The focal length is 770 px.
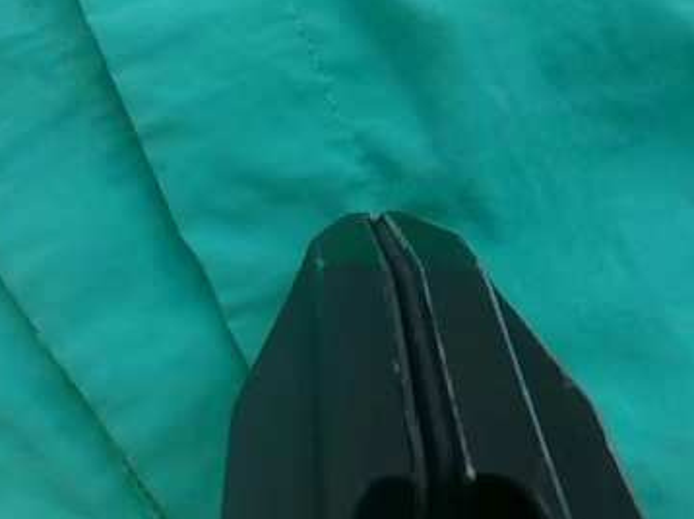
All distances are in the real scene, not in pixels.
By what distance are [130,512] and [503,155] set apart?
0.062 metres

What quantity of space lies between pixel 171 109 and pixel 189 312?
25 mm

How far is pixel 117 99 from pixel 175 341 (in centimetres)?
3.2

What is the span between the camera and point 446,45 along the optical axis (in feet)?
0.315

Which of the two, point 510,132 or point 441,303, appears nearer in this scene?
point 441,303

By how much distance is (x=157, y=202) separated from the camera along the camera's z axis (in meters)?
0.096

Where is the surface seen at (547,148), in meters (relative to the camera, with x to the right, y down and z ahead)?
(0.025, -0.014, 0.098)

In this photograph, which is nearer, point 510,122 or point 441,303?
point 441,303

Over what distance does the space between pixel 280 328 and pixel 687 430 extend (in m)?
0.051

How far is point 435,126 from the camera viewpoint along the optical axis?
0.318 feet

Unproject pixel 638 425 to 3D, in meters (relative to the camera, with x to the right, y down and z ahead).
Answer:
(0.034, 0.019, 0.094)

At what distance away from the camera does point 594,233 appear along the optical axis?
9.8 cm

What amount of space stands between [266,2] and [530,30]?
0.034 meters

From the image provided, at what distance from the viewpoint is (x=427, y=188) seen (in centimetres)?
9.7

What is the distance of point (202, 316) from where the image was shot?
0.306ft

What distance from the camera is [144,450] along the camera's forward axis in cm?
8.9

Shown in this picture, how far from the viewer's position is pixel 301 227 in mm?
94

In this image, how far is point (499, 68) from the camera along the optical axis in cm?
9.7

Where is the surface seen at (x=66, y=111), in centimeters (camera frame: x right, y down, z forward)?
(-3.7, -1.9, 9.7)
